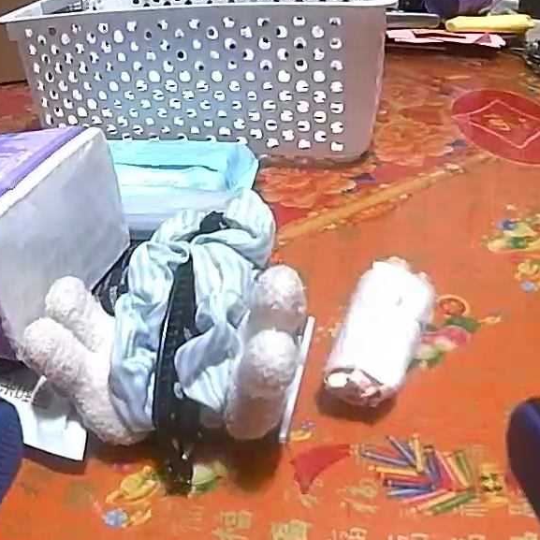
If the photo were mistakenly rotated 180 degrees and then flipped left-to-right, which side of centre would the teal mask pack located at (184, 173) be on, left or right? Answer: Left
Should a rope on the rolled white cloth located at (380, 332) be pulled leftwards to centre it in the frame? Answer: Yes
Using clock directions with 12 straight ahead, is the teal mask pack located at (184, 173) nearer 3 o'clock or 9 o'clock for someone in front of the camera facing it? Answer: 3 o'clock
